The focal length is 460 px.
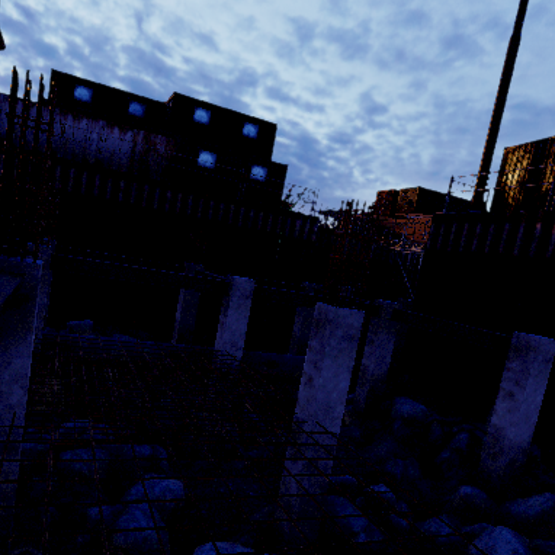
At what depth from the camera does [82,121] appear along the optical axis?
21320 mm

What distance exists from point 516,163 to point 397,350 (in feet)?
29.2

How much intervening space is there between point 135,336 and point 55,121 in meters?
10.2

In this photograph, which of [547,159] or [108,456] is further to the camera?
[547,159]

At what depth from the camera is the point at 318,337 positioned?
313 inches

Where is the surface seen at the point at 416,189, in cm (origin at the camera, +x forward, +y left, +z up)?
(3821, -1082, 667)

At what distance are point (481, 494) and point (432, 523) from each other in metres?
1.15

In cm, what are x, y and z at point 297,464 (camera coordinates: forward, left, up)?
(789, -33, -331)

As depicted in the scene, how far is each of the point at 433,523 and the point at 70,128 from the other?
2086cm

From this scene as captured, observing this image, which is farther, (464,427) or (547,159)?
(547,159)

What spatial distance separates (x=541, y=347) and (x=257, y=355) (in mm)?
8116

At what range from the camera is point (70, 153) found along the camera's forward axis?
836 inches

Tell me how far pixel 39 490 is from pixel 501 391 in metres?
9.71

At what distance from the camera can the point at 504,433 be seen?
10.0m

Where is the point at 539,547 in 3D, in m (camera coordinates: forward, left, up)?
(7.21, -4.17, -4.33)

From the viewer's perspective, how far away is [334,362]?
7.78 meters

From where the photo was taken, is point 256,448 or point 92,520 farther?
point 256,448

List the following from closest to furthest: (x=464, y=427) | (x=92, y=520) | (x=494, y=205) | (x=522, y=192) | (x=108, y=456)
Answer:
(x=92, y=520) < (x=108, y=456) < (x=464, y=427) < (x=522, y=192) < (x=494, y=205)

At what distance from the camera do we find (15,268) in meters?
5.68

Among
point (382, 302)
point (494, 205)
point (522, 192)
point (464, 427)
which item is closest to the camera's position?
point (464, 427)

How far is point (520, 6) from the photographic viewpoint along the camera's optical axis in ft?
52.8

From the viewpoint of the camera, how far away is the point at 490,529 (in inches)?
312

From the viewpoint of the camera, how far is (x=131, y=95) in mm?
26776
